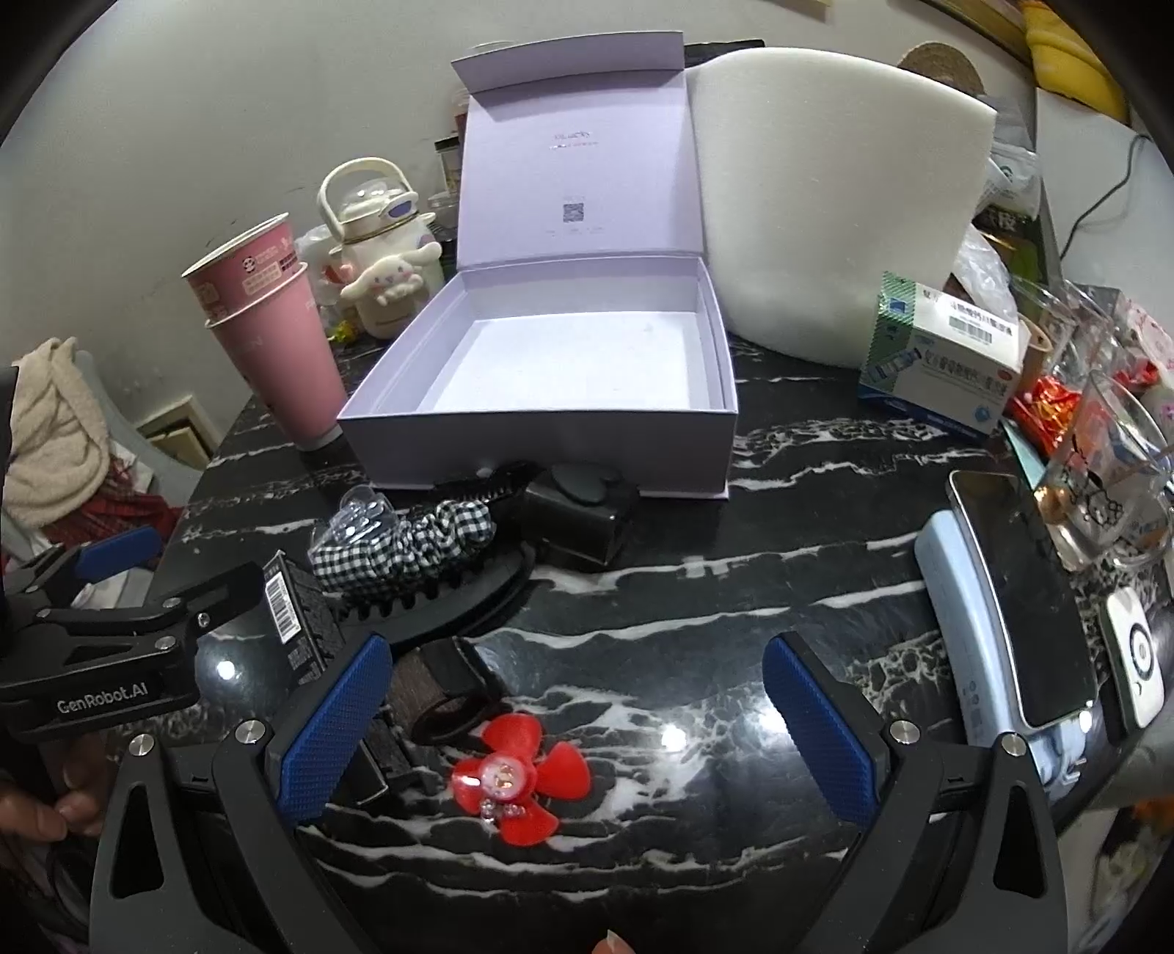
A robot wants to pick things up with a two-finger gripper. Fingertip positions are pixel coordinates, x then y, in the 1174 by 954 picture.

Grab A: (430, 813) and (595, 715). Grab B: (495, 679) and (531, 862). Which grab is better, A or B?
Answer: A

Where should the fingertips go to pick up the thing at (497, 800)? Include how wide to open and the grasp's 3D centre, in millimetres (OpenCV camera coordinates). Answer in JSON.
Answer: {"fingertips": [[436, 817], [604, 732]], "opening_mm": 77, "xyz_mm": [-23, 108, 150]}

